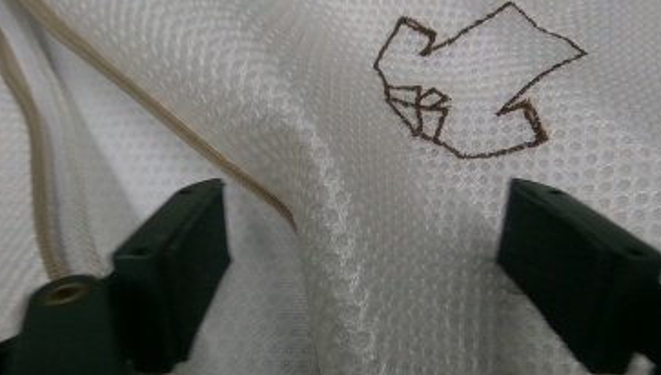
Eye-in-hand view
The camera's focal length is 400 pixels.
1. the depth at the surface at [183, 137], in cm? Reply in plain English.
Estimated at 10.9cm.
2. In this photo, does the surface at [621, 277] lie less than 3cm from the point the shot was taken from?
No
3. distance camera the surface at [230, 106]
In cm, please. Reply in plain English.
I'd say 10.1cm.
4. How far does the surface at [323, 4] lie from the point of view of this shot, in cm? Reply in plain English.
Looks like 13.6cm.
5. How far off is the surface at [272, 106] from the surface at [119, 97], in cm? Reply in plain English.
Somewhere around 5.2cm.
6. What's the range from the camera to the surface at [272, 106], in cm? Reply in plain English.
Around 9.7cm.
7. need distance the surface at [323, 4] to the surface at [122, 195]
In cm, please. Reply in plain English.
My estimate is 8.9cm.
8. From the camera, how far is the surface at [122, 195], in cm? Reply in plain English.
It's about 10.5cm away.
